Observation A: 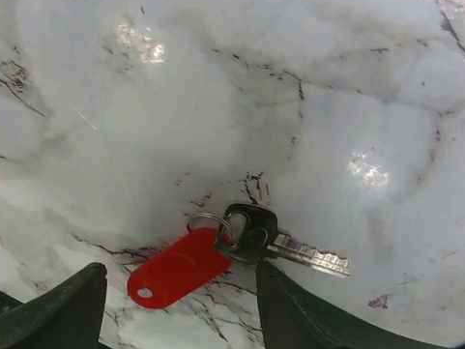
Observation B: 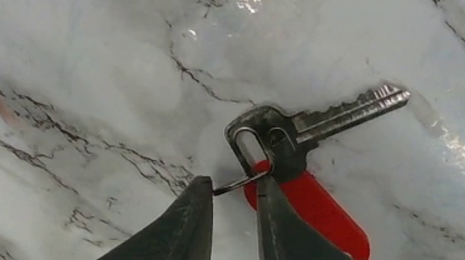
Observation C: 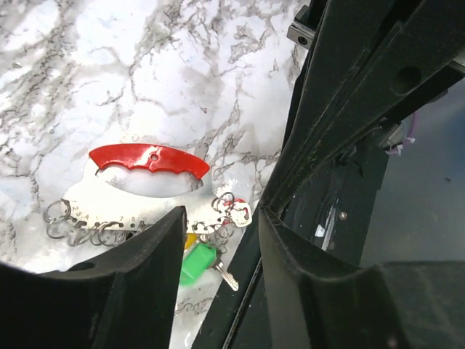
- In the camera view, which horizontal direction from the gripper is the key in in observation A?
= right
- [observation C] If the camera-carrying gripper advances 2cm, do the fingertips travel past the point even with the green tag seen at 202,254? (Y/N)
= N
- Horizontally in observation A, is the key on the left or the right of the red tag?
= right
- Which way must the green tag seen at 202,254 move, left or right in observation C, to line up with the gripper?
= right
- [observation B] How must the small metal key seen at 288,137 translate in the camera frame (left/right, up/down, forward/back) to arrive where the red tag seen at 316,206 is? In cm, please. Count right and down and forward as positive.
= 0.9, 2.1, 0.7
